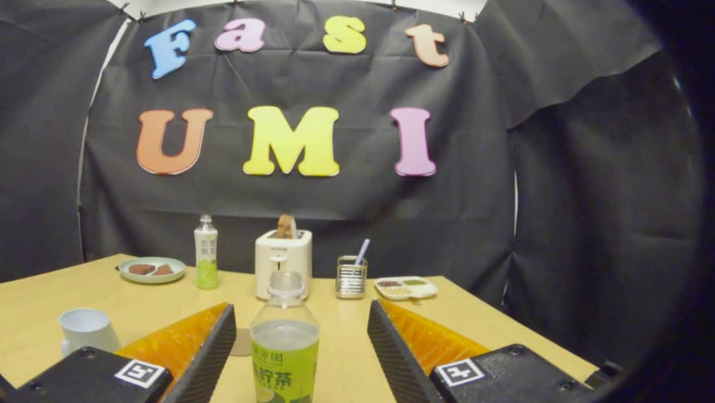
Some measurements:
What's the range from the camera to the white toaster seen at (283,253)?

About 55 cm

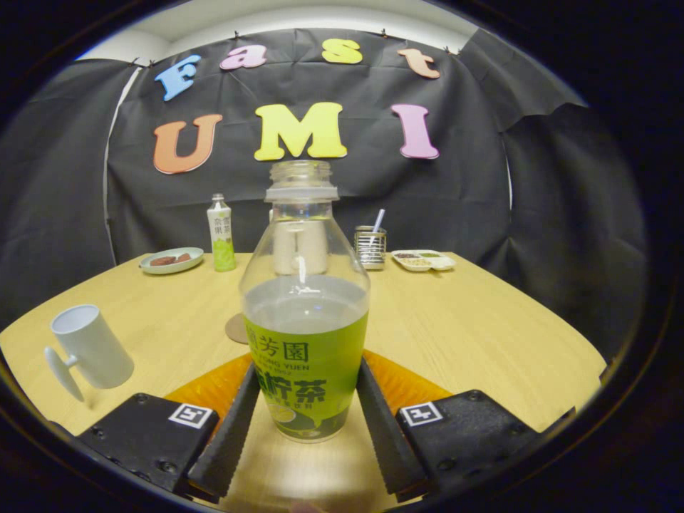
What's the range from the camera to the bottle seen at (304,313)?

About 9 cm

